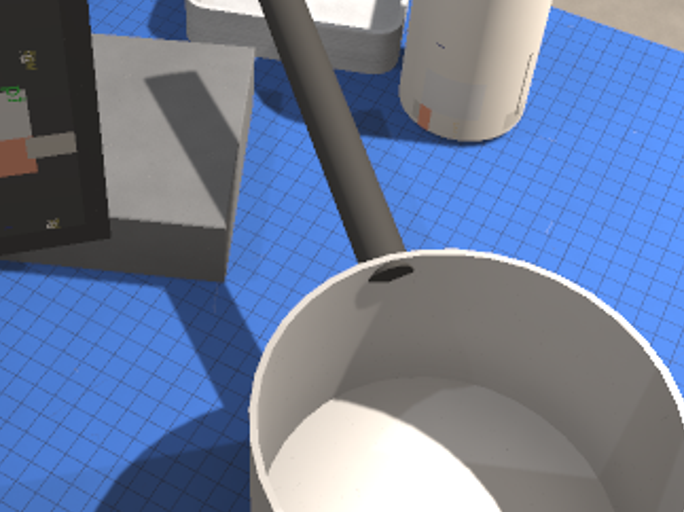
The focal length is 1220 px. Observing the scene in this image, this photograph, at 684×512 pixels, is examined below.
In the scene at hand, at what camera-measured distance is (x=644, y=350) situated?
509 millimetres

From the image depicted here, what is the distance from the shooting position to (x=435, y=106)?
688mm

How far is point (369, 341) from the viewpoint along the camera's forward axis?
569 mm

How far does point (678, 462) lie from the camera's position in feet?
1.615
